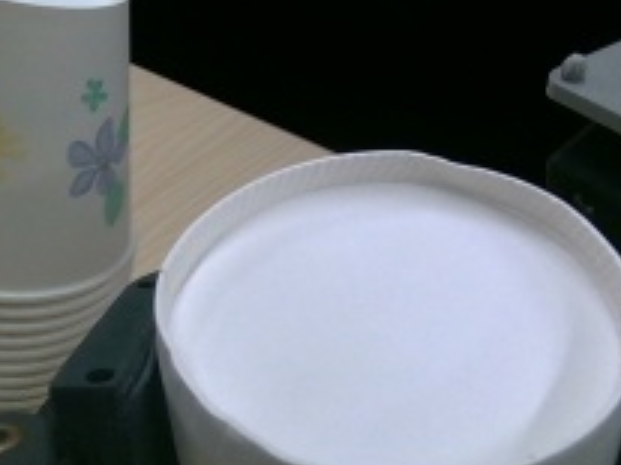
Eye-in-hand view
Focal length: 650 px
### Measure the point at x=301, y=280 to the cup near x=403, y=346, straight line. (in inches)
0.6 in.

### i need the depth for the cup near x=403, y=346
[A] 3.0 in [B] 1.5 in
A

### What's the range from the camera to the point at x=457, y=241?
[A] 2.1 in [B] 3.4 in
B

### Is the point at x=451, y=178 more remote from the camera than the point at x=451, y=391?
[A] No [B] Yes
B

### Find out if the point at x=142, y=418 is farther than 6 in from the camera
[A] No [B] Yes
A

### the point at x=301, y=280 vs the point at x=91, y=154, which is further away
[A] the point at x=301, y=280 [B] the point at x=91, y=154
B

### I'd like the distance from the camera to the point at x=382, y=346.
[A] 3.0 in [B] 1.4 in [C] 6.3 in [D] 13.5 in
A

